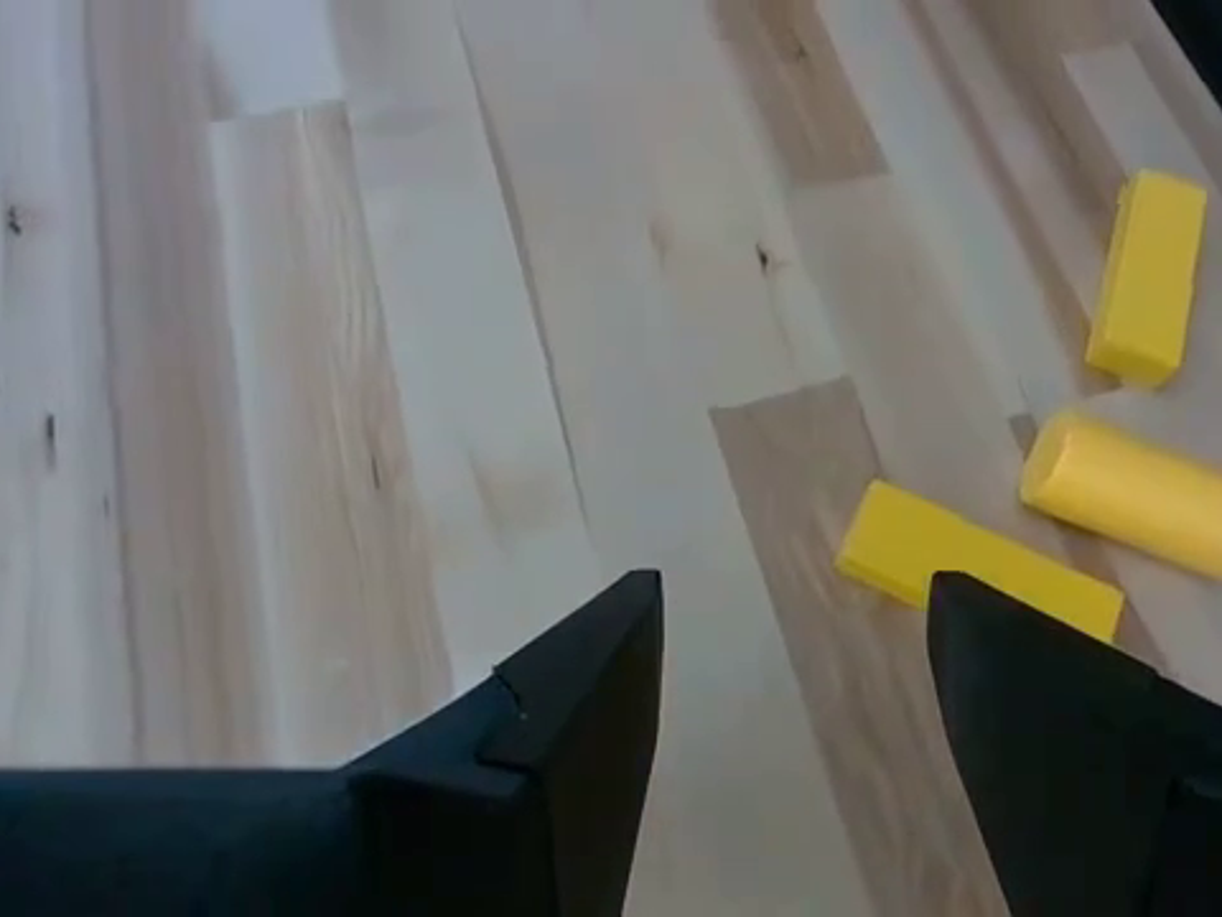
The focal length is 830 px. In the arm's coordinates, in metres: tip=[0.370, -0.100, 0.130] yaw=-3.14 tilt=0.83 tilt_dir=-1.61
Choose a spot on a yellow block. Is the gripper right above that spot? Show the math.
Yellow block: pixel (907, 543)
Spot straight below the gripper: (748, 750)
Gap right in the picture ≈ 0.042 m
Gap up in the picture ≈ 0.051 m
Picture right, in the arm's axes = (cos(yaw), sin(yaw)) = (cos(-3.14), sin(-3.14)) = (-1.000, -0.002)
Picture up, in the arm's axes = (-sin(yaw), cos(yaw)) = (0.002, -1.000)
Move = gap right · picture right + gap up · picture up = 0.042 · (-1.000, -0.002) + 0.051 · (0.002, -1.000) = (-0.042, -0.051) m
Target = tip + move = (0.370, -0.100) + (-0.042, -0.051) = (0.328, -0.151) m
Distance to move = √((-0.042)² + (-0.051)²) = 0.066 m
Lined up (within 0.02 m)? 0.066 ≥ 0.02, so no
